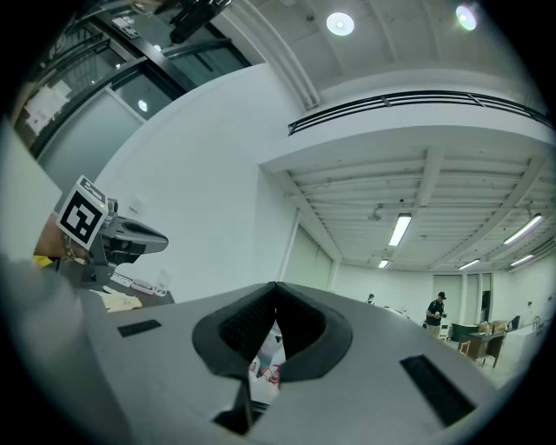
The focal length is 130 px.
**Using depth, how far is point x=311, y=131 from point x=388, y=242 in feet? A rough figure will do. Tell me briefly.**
Roughly 11 feet.

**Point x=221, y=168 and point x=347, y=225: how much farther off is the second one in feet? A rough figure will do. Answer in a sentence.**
My estimate is 5 feet.

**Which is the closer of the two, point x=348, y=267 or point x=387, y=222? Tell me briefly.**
Point x=387, y=222, I think.

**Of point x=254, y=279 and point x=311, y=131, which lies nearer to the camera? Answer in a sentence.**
Point x=311, y=131 is nearer the lens.

